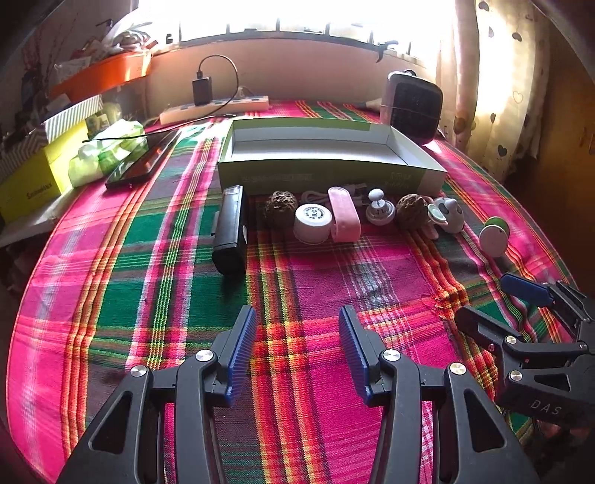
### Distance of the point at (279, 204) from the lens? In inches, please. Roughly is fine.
It's about 6 in away.

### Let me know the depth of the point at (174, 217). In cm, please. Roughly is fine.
The point at (174, 217) sits about 18 cm away.

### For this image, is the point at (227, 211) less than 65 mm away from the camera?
No

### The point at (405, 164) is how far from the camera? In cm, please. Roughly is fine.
Maybe 28 cm.

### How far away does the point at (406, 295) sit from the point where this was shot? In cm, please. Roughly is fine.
14 cm.

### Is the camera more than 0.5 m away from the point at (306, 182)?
No

